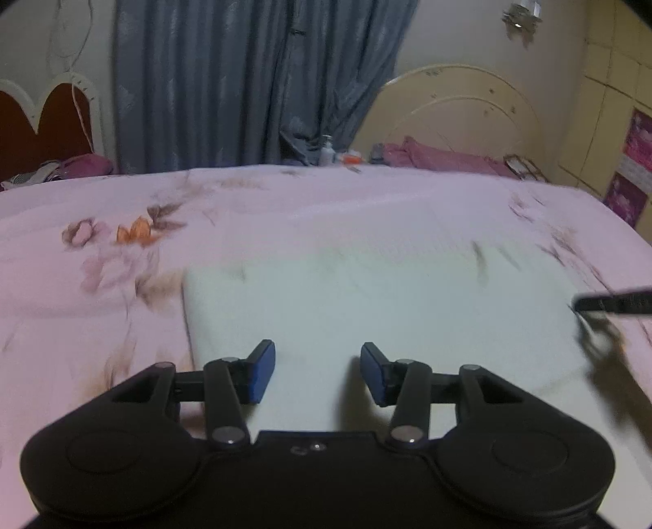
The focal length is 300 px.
the white cloth at (366, 309) camera distance (cm): 20.4
pixel (298, 60) distance to camera (cm): 112.6
Euclidean pixel (510, 75)–the cream headboard at (460, 106) (cm): 54.1
pixel (241, 159) z-depth (cm): 134.7
estimated depth of the cream headboard at (460, 106) (cm): 144.9
pixel (354, 169) range from camera (cm): 41.6
pixel (397, 198) camera depth (cm): 35.6
